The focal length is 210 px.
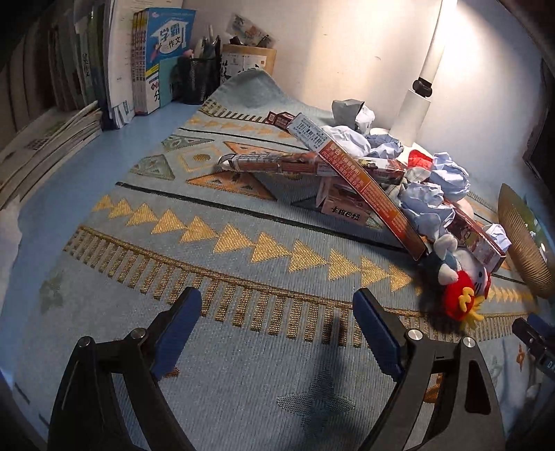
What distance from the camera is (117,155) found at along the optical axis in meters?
0.21

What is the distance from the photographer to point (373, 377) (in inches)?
3.90

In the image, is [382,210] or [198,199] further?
[198,199]

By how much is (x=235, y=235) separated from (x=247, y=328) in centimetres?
6.9

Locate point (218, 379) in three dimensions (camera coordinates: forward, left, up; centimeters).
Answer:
(9.2, 3.0, -7.9)

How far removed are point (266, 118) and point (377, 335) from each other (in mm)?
333

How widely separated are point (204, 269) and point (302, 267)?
0.217 ft

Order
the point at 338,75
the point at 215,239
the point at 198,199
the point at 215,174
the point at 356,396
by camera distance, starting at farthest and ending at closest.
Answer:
the point at 338,75 → the point at 215,174 → the point at 198,199 → the point at 215,239 → the point at 356,396

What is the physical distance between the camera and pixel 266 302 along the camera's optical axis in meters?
0.13

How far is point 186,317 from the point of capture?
0.292ft

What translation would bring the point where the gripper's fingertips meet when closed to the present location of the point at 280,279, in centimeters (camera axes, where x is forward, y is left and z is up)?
(0.7, -0.4, 0.4)

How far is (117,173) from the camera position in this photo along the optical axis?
18.3 cm

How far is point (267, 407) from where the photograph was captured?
0.279 ft

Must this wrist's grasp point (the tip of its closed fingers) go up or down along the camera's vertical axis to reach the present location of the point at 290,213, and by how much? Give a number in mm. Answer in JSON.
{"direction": "up", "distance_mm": 50}

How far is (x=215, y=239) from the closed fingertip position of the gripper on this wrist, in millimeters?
55

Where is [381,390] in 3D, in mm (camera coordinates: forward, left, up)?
(93, -66, -99)

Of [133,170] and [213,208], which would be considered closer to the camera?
[213,208]

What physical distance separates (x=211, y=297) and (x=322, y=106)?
0.41 metres

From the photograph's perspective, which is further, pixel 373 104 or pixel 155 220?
pixel 373 104

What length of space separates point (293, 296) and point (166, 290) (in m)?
0.08

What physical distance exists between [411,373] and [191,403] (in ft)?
0.34

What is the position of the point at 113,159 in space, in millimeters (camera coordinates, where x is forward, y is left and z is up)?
(200, 204, 92)

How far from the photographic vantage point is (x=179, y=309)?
0.08 meters

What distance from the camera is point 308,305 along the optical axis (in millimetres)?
128

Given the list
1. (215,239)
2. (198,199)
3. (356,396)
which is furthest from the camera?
(198,199)

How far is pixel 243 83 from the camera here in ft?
0.94

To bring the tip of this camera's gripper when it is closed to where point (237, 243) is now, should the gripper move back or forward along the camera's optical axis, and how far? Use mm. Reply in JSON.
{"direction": "forward", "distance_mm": 20}
